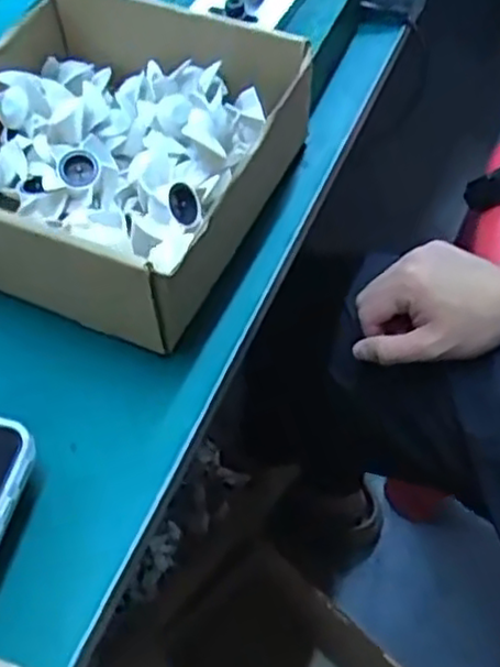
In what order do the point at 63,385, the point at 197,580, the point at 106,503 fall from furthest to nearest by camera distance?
the point at 197,580, the point at 63,385, the point at 106,503

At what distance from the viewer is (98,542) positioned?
353mm

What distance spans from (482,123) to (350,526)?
0.97m

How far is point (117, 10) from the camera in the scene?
1.604ft

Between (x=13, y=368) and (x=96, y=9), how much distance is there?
235 mm

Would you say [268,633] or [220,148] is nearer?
[220,148]

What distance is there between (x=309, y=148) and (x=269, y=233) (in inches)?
2.87

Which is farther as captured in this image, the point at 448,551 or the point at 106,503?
the point at 448,551

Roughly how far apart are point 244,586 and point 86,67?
1.914 feet

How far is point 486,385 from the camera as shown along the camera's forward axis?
1.833 feet

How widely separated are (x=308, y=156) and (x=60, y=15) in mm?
177

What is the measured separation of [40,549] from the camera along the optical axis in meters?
0.35

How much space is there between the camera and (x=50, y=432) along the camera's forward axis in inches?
15.39

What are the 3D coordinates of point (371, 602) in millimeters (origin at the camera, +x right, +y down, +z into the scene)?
(164, 362, 1030)

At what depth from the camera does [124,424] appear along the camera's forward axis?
1.281 ft

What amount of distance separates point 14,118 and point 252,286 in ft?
0.61

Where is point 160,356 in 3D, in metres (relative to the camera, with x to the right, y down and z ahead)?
(-0.048, 0.012, 0.410)

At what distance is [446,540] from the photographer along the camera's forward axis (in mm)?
1047

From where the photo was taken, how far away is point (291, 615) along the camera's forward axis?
0.91 m

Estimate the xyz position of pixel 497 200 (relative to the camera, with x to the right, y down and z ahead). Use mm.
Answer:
(264, -141, 832)

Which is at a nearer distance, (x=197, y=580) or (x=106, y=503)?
(x=106, y=503)

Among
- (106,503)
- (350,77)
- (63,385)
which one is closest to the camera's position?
(106,503)

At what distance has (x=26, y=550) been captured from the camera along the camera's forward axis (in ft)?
1.15
